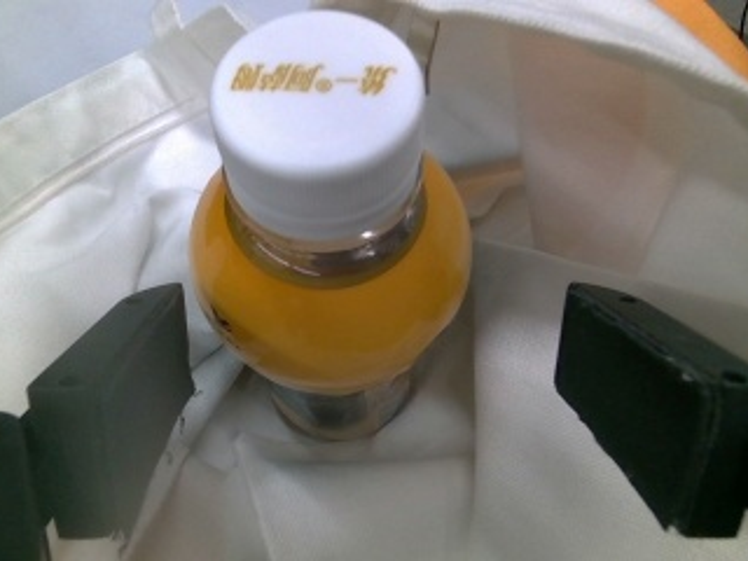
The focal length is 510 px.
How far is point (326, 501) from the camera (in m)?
0.138
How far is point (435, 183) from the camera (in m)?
0.097
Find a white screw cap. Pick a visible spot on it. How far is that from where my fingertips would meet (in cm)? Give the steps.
Where the fingertips would meet: at (368, 318), depth ≈ 11.2 cm
White screw cap: at (330, 223), depth ≈ 7.2 cm
Forward = object depth - fingertip depth = 7.2 - 11.2 = -4.0 cm
Right of the fingertips ≈ -0.9 cm
Down from the fingertips ≈ -1.6 cm
Straight-line distance = sqrt(forward^2 + right^2 + down^2) = sqrt((-4.0)^2 + (-0.9)^2 + (-1.6)^2) = 4.4 cm
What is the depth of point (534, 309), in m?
0.132
